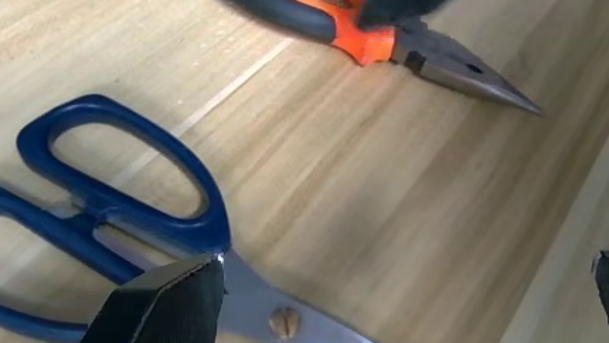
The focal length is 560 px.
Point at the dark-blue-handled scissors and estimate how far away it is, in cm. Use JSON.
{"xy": [300, 333], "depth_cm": 17.4}
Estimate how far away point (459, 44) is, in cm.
24.7
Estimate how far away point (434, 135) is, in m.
0.232
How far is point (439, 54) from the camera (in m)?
0.241
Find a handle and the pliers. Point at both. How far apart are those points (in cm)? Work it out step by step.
Handle: at (197, 234), depth ≈ 18.2 cm
Pliers: at (434, 55), depth ≈ 23.9 cm
Offset across the image ≈ 11.3 cm
Depth offset = 23.9 - 18.2 = 5.7 cm
Distance = √(offset across the image² + depth offset²) = √(11.3² + 5.7²) = 12.7 cm
